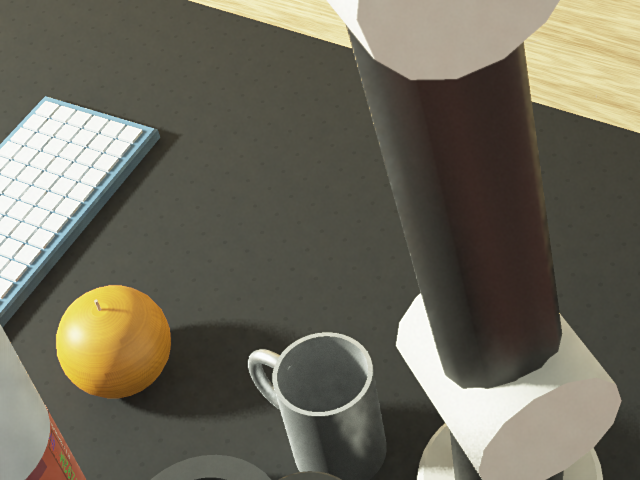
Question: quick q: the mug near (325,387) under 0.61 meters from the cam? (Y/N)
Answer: N

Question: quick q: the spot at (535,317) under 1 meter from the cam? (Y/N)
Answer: Y

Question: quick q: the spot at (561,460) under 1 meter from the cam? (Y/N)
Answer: Y

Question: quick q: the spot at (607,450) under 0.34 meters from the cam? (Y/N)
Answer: N

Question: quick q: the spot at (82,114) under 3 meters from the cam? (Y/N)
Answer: Y

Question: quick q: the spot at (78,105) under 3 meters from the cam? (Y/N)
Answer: Y

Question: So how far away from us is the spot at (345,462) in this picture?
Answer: 0.803 meters

